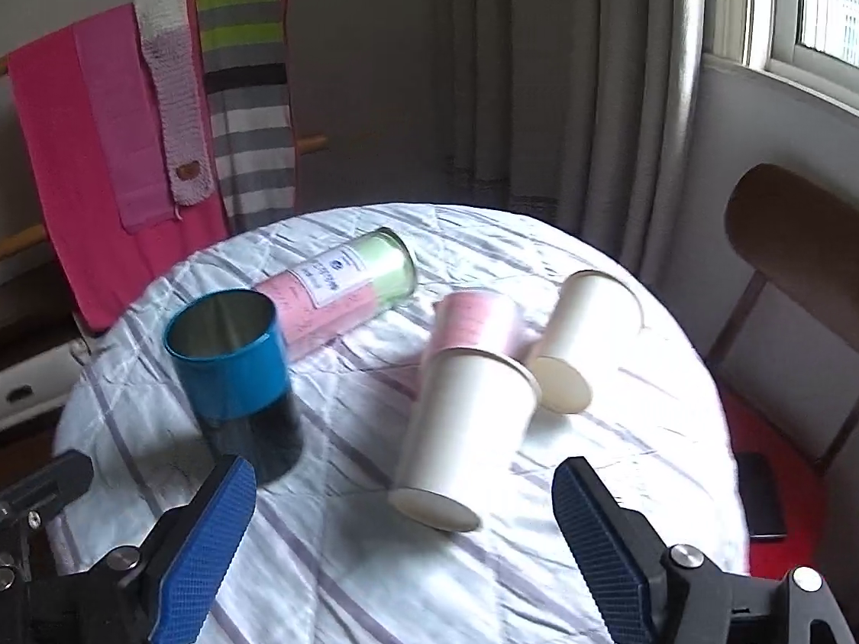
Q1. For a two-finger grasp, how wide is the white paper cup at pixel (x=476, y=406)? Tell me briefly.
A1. The white paper cup at pixel (x=476, y=406) measures 5.9 centimetres across.

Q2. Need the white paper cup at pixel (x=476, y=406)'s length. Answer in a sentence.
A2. Lengthwise, the white paper cup at pixel (x=476, y=406) comes in at around 10.0 centimetres.

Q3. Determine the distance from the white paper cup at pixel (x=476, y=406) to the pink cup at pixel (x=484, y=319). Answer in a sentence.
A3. Going straight from the white paper cup at pixel (x=476, y=406) to the pink cup at pixel (x=484, y=319) covers 8.1 centimetres.

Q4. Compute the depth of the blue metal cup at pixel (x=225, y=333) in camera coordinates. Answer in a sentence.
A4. The distance between the lens and the blue metal cup at pixel (x=225, y=333) is 25.2 centimetres.

